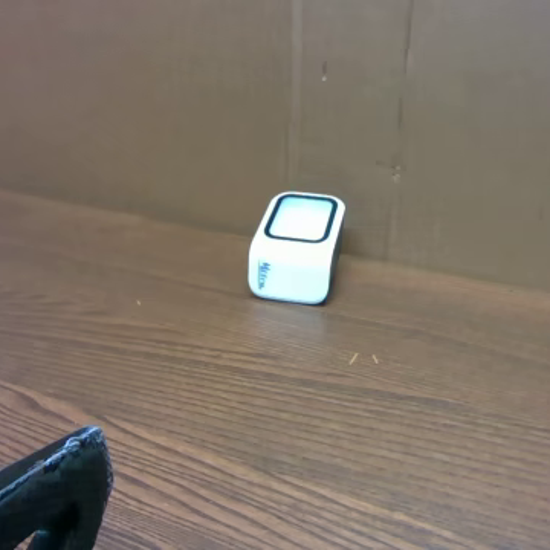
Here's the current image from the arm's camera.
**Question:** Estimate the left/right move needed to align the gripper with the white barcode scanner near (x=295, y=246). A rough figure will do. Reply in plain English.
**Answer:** The left/right displacement of the white barcode scanner near (x=295, y=246) relative to the tool tip is 2 inches to the left.

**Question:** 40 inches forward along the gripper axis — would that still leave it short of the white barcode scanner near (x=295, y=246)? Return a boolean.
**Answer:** false

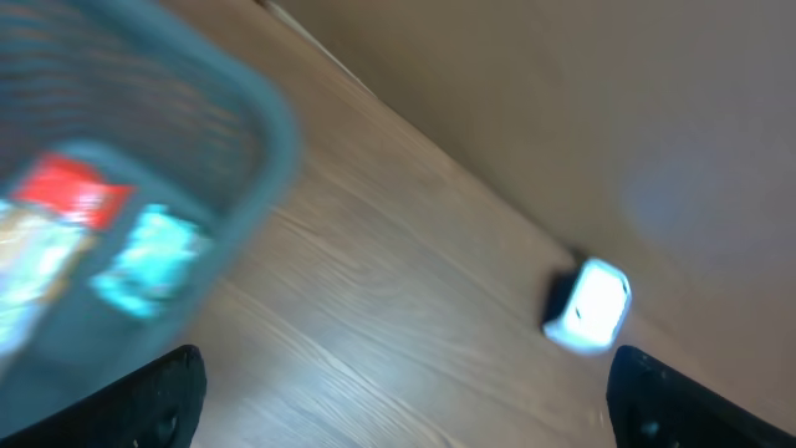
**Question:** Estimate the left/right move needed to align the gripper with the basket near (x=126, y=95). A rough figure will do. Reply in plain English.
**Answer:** The left/right displacement of the basket near (x=126, y=95) relative to the tool tip is 10 inches to the left.

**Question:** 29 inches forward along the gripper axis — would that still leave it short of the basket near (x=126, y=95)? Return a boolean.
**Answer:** false

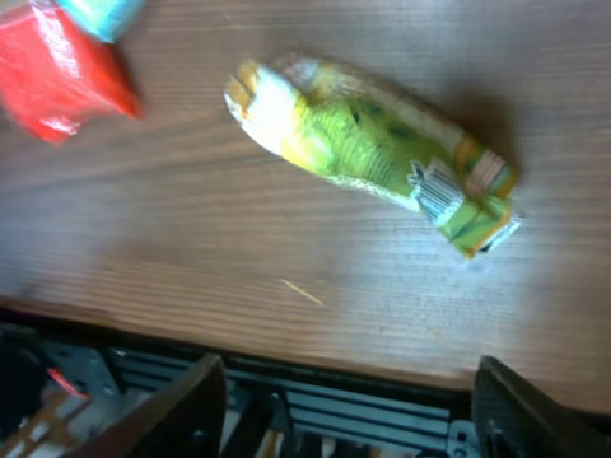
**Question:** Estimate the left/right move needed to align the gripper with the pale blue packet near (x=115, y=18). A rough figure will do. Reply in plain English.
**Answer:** The left/right displacement of the pale blue packet near (x=115, y=18) relative to the tool tip is 5 inches to the left.

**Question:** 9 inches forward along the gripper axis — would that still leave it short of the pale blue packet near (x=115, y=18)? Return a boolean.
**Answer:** false

